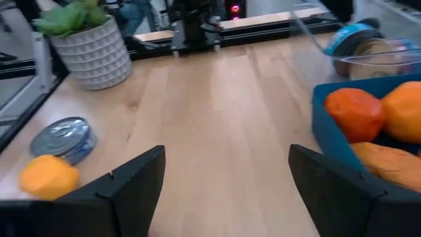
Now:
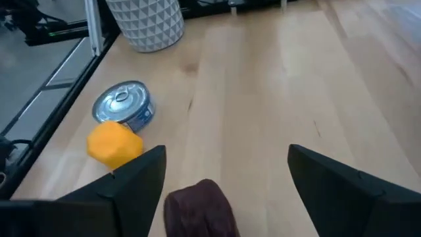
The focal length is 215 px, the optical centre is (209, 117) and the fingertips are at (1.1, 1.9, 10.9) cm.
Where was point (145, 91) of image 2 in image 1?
[85, 126]
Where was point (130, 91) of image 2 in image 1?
[71, 127]
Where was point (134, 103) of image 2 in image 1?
[73, 138]
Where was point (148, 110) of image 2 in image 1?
[87, 144]
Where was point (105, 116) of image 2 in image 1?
[43, 150]
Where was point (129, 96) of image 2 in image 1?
[69, 131]
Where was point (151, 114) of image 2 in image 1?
[91, 147]
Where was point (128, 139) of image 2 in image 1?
[62, 170]
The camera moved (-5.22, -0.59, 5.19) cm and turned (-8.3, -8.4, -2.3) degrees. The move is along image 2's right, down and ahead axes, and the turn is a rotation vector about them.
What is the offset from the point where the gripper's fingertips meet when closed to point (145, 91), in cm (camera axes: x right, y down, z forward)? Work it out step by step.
Match in image 1: (85, 126)
Lens distortion: small
With the camera's turn undone = (85, 126) rotated by (8.3, 8.4, 2.3) degrees = (124, 91)
Shift in x = 124 - 145 = -21 px
Pixels from centre = 124 - 209 = -85 px
Depth = (focal length × move right - pixels from centre × move ahead) / shift = (215 × (-5.22) - (-85) × 5.19) / (-21) = (-1122.3 - (-441.15)) / (-21) = -681.15 / (-21) = 32.4 cm
Right of the camera = (x - centre x) × depth / focal length = (145 - 209) × 32.4 / 215 = -9.6 cm
Down from the camera = (y - centre y) × depth / focal length = (91 - 117) × 32.4 / 215 = -3.9 cm
From the fingertips = (right, down, depth) - fingertips = (-9.6, -3.9, 32.4) - (1.1, 1.9, 10.9) = (-10.7, -5.8, 21.5) cm
Is that point where the fingertips would close? no
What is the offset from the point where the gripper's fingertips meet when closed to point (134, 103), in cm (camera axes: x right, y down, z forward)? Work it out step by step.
Match in image 1: (73, 138)
Lens distortion: small, but the point shifts too little to triangulate reliably
Estimated depth ≈ 30.3 cm
Right of the camera = (x - centre x) × depth / focal length = (134 - 209) × 30.3 / 215 = -10.6 cm
Down from the camera = (y - centre y) × depth / focal length = (103 - 117) × 30.3 / 215 = -2.0 cm
From the fingertips = (right, down, depth) - fingertips = (-10.6, -2.0, 30.3) - (1.1, 1.9, 10.9) = (-11.7, -3.9, 19.4) cm
Is that point where the fingertips would close? no
